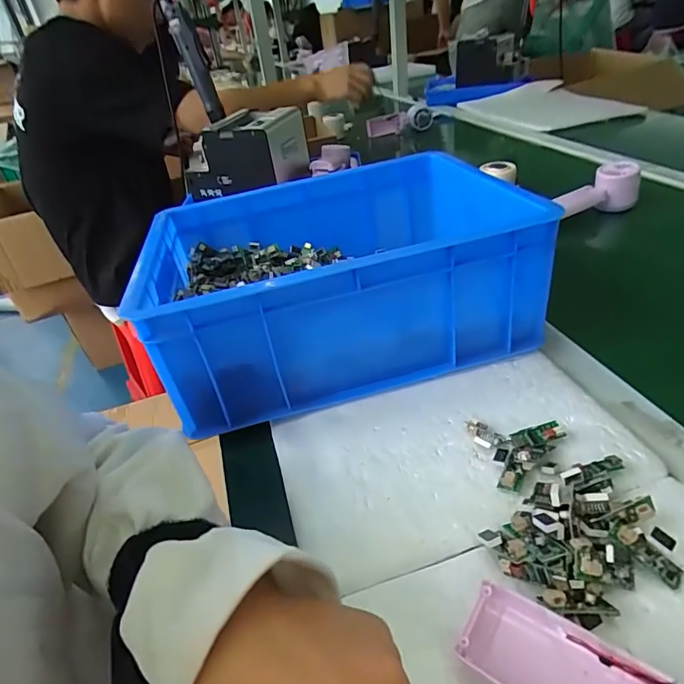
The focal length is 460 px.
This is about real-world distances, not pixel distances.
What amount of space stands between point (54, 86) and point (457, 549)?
3.275ft

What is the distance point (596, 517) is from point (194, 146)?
116.8cm

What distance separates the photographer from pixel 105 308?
1.097 metres

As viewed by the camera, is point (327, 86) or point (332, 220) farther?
point (327, 86)

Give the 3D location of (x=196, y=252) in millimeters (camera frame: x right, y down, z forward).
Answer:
(-163, -100, 519)

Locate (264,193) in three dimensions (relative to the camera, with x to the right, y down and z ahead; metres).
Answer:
(-0.088, -0.167, 0.520)

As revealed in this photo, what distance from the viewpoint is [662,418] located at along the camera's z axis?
35.2cm

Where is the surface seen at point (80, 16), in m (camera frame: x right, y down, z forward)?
(-0.476, -0.591, 0.840)

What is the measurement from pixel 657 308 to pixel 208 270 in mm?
657

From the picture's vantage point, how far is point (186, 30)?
715 millimetres

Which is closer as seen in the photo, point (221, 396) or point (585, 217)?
point (221, 396)

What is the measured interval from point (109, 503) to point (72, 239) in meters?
0.937

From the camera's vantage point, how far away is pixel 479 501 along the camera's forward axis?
0.998ft

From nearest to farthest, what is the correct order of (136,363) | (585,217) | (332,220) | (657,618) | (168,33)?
1. (657,618)
2. (332,220)
3. (585,217)
4. (168,33)
5. (136,363)

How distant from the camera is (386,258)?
329 mm

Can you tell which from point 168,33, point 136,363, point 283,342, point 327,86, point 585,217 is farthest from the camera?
point 136,363

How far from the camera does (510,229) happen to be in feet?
1.102

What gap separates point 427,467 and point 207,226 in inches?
14.01

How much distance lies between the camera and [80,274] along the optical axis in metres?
1.061

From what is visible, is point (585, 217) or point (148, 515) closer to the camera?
point (148, 515)

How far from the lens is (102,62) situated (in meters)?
0.821

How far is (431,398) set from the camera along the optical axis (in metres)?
0.385

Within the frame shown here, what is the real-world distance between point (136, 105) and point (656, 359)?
0.995 metres
